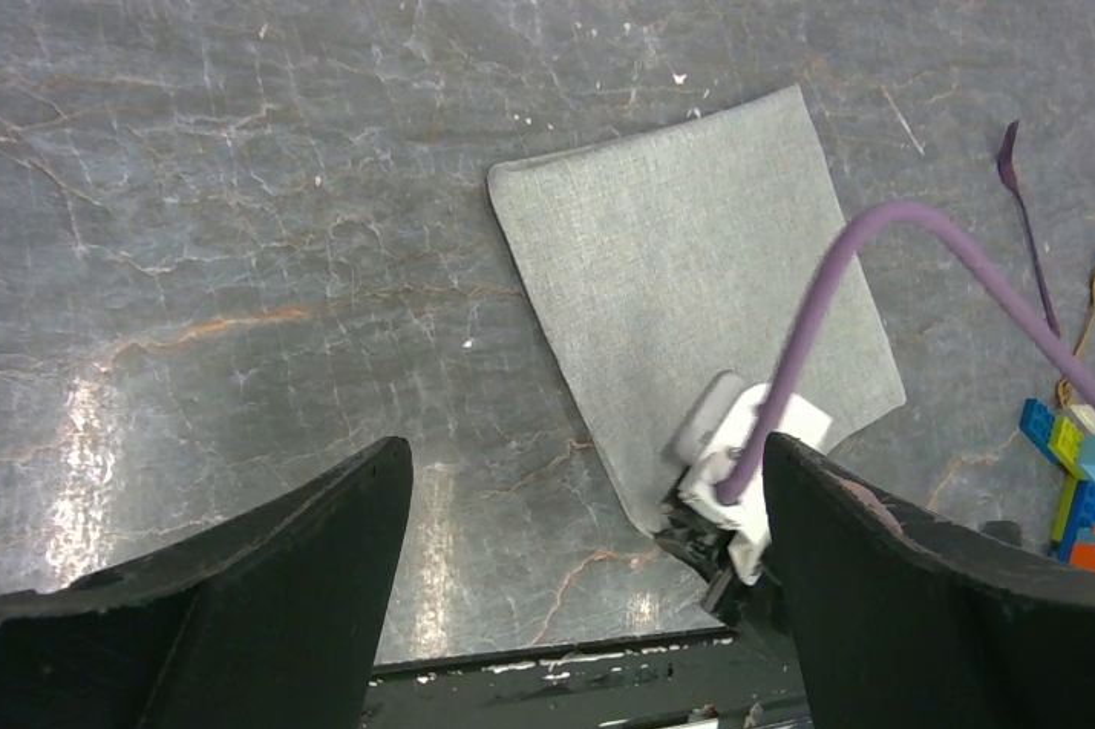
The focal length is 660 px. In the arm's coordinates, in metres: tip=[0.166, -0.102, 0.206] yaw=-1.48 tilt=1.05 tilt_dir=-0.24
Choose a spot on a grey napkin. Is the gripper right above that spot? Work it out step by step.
Grey napkin: at (674, 222)
Spot straight below the gripper: (387, 439)
Gap right in the picture ~ 0.175 m
Gap up in the picture ~ 0.133 m
Picture right, in the arm's axes = (cos(yaw), sin(yaw)) = (cos(-1.48), sin(-1.48)) = (0.091, -0.996)
Picture up, in the arm's axes = (-sin(yaw), cos(yaw)) = (0.996, 0.091)
Move = gap right * picture right + gap up * picture up = 0.175 * (0.091, -0.996) + 0.133 * (0.996, 0.091) = (0.148, -0.162) m
Target = tip + move = (0.166, -0.102) + (0.148, -0.162) = (0.314, -0.264) m
Distance to move = sqrt(0.148**2 + (-0.162)**2) = 0.219 m
Lined up (within 0.02 m)? 0.219 >= 0.02, so no
